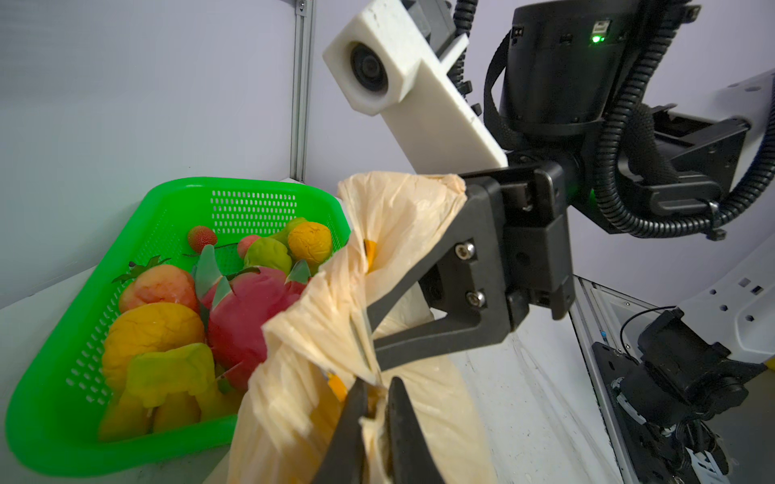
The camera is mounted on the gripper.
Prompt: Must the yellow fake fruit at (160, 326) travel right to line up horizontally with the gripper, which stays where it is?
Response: yes

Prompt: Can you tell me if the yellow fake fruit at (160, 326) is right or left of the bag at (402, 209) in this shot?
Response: left

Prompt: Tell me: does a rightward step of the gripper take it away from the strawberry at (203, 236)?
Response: yes

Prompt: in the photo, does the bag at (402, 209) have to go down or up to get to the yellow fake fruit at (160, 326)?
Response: down

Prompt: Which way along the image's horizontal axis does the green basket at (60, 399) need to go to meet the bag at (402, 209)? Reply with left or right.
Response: right

